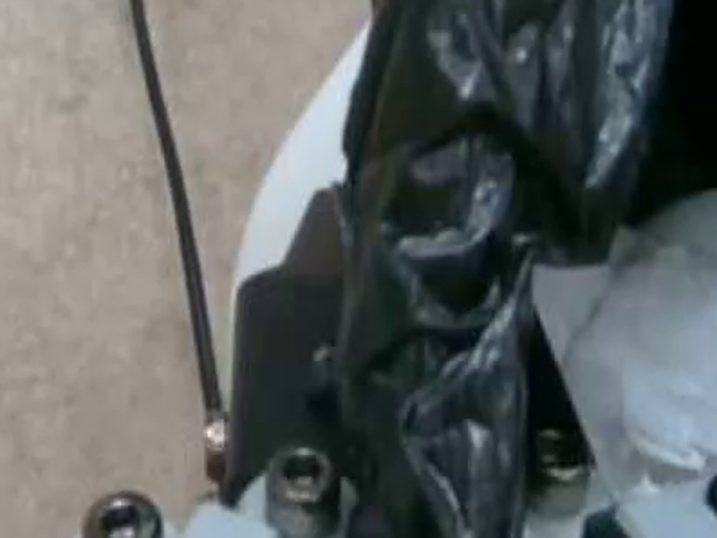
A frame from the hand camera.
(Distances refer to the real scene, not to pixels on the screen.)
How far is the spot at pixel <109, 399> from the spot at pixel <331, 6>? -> Looks like 0.200 m.
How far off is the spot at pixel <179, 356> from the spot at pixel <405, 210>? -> I get 0.278 m.
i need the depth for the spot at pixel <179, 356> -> That's 0.375 m.
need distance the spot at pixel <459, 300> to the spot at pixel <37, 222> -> Around 0.325 m.
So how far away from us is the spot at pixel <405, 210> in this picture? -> Roughly 0.112 m.
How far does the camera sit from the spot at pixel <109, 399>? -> Looks like 0.362 m.
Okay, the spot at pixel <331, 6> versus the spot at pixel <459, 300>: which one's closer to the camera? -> I'd say the spot at pixel <459, 300>.
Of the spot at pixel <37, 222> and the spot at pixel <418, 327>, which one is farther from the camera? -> The spot at pixel <37, 222> is deeper.
